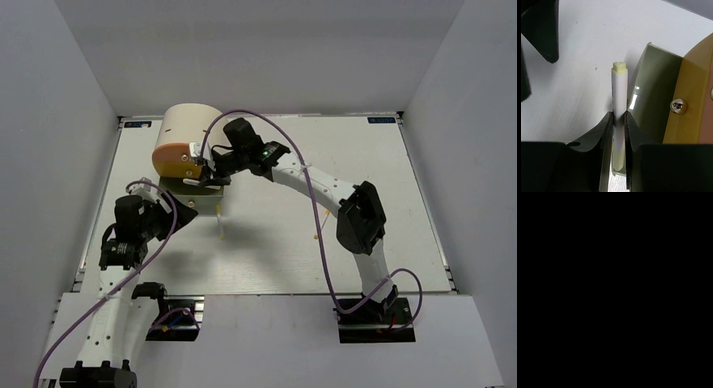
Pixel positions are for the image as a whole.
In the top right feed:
is the yellow drawer seen at [689, 100] behind the pale-yellow marker seen at [618, 92] depth-wise
Yes or no? yes
which is deeper point [548, 34] or point [606, 75] point [606, 75]
Give me the depth of point [702, 31]. (in centimeters) A rough figure will do. 42 cm
How far are the yellow drawer seen at [689, 100] and the pale-yellow marker seen at [618, 92] from each other in centimeters? A rough figure will do. 12 cm
Let me know the depth of point [660, 17]. (in centimeters) A rough figure will do. 41 cm
